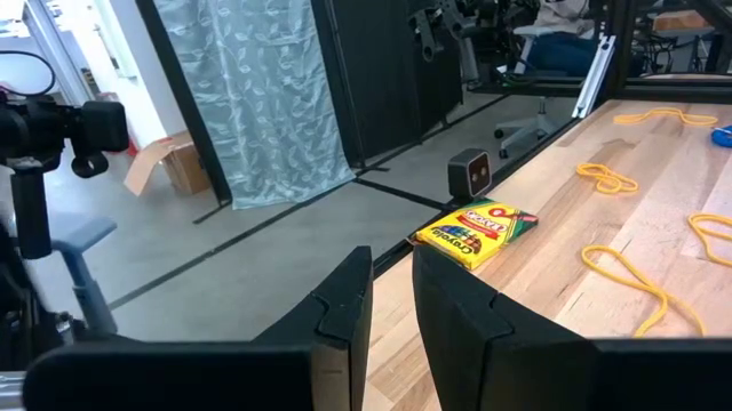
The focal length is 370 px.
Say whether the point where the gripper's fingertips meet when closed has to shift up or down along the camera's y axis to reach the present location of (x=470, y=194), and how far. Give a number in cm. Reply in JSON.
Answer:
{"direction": "up", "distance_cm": 3.0}

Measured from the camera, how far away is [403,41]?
2.507 m

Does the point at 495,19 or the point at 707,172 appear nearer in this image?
the point at 707,172

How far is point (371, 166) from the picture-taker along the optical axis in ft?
8.696

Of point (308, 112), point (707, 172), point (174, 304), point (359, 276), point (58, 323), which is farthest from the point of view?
point (308, 112)

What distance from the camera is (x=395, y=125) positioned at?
2671 mm

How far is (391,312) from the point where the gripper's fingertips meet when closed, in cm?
21.1

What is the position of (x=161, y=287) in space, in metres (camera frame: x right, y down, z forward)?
(-0.954, 0.388, 1.753)

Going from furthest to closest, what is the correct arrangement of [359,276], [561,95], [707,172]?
[561,95]
[707,172]
[359,276]

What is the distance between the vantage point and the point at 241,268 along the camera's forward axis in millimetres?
1773

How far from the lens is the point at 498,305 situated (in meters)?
0.070

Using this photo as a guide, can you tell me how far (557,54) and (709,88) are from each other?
25.6cm

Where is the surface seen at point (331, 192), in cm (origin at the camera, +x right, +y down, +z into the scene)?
(-20.9, -8.0, 236.9)

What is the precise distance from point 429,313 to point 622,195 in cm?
39.8

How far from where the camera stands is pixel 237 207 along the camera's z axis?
7.512ft

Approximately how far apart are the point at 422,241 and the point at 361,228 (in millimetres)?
1563

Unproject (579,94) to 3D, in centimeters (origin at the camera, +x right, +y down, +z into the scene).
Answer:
(39.7, -20.5, 68.5)

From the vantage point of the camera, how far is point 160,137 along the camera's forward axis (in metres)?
2.650

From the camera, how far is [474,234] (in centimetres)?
36.1

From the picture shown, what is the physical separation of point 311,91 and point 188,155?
94.9 cm

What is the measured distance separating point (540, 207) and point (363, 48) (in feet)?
7.164

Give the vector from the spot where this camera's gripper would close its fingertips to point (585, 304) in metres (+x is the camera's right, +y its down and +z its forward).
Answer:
(0.155, 0.056, 0.169)

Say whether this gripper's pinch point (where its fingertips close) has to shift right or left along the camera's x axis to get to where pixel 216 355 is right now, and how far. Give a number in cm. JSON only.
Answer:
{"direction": "left", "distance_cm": 2.5}

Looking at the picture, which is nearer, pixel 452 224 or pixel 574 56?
pixel 452 224

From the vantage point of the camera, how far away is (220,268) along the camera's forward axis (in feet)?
5.925

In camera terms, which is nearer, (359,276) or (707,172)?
(359,276)

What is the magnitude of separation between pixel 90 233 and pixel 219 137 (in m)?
1.649
